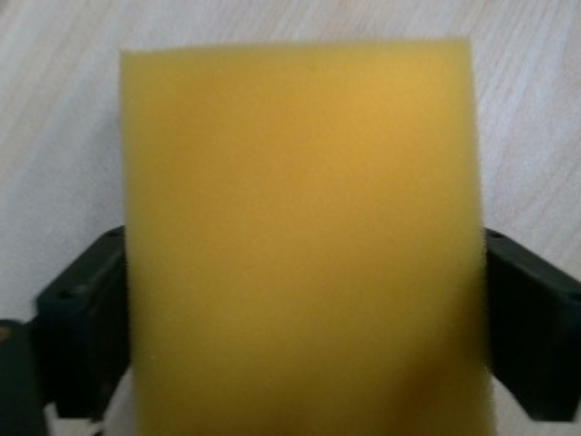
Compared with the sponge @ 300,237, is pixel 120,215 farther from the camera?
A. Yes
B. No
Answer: A
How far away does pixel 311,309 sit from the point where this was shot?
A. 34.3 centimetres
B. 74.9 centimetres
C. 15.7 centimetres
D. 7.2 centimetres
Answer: D
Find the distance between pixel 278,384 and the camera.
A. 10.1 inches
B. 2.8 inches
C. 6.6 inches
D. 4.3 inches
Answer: B
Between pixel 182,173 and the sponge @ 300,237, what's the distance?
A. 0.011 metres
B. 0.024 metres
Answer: B
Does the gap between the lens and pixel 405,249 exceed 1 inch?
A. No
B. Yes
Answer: B
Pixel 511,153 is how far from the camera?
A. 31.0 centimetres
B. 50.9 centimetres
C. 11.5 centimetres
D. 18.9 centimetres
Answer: C
